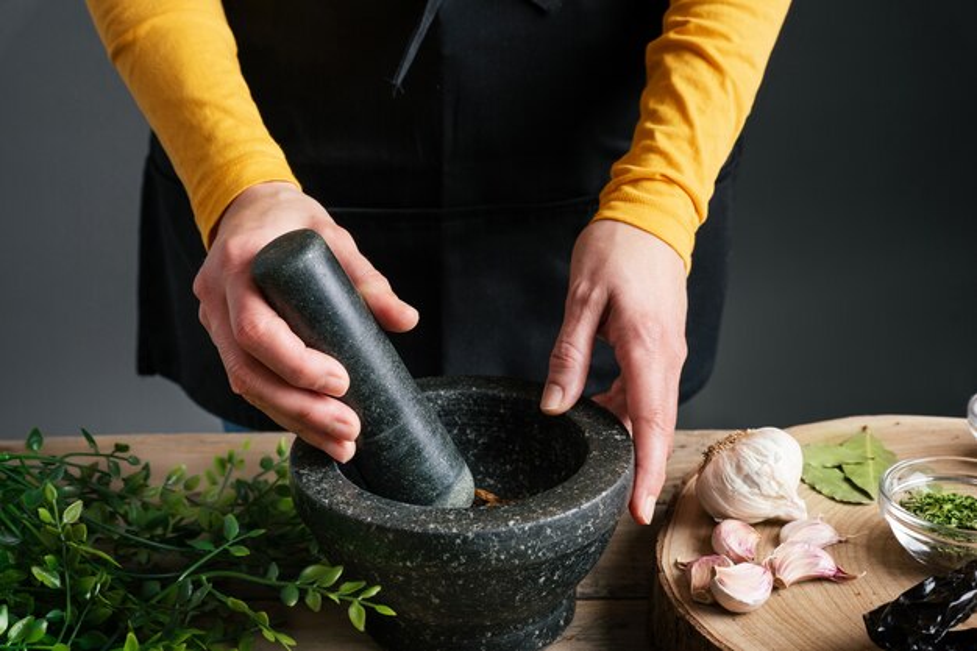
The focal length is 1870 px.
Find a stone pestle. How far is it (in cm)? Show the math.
Location: (373, 373)
Edges: (280, 239), (448, 505)
Size in the image = √((448 − 280)² + (505 − 239)²) = 315 px
True size ≈ 15.5 cm
Depth = focal length × true size ÷ size in the image = 1870 × 15.5 ÷ 315 = 92.0 cm
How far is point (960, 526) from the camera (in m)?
0.950
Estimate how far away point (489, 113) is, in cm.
111.5
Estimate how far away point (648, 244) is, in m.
0.989
